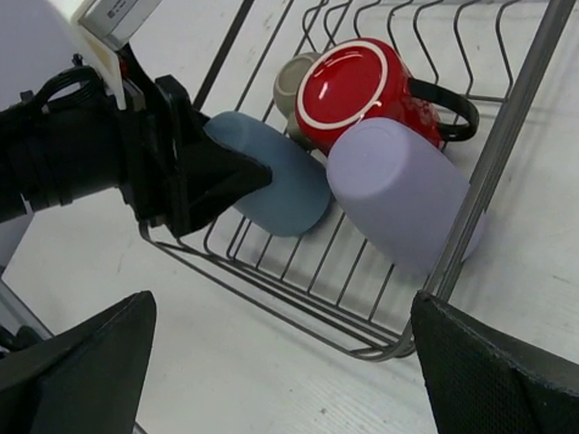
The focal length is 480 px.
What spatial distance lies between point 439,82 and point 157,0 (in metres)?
0.27

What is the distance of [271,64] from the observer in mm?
554

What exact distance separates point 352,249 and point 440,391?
0.28 metres

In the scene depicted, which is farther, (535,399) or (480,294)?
(480,294)

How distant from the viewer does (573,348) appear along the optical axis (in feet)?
0.95

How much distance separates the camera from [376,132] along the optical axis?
0.886 feet

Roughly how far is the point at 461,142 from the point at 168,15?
53.5cm

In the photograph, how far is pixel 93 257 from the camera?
0.61m

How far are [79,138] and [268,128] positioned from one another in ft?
0.48

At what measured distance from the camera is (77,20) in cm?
21.5

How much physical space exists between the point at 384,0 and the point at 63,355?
1.598ft

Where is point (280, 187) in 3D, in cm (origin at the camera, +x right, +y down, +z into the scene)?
(-0.7, -2.3, 37.1)

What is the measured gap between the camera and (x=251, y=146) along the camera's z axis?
34.6cm

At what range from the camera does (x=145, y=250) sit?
0.56m

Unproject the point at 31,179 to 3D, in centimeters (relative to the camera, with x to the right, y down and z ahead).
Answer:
(-13.7, -2.0, 25.2)

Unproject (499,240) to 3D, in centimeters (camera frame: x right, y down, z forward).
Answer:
(14.8, 1.7, 33.9)

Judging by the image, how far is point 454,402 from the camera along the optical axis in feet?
0.37

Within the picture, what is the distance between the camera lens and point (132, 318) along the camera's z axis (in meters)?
0.12

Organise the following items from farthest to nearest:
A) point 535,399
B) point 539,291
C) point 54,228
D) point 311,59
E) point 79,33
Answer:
1. point 54,228
2. point 311,59
3. point 539,291
4. point 79,33
5. point 535,399

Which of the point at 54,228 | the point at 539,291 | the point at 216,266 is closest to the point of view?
the point at 539,291

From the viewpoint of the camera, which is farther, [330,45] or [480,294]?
[330,45]

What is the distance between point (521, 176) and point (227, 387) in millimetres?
298

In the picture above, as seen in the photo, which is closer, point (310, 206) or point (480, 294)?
point (480, 294)
